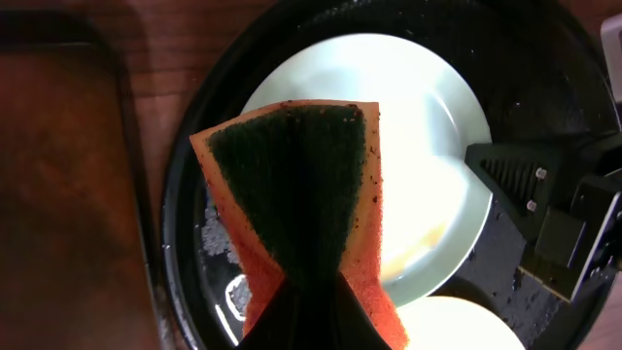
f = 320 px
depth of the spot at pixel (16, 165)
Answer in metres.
The camera is 0.179 metres from the spot at pixel (16, 165).

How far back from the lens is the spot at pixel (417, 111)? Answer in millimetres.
Roughly 220 millimetres from the viewpoint.

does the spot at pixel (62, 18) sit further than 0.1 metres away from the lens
yes

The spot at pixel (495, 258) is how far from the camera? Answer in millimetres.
Roughly 257 millimetres.

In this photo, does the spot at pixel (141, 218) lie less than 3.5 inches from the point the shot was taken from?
no

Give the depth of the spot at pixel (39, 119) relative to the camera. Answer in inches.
That's 7.0 inches.

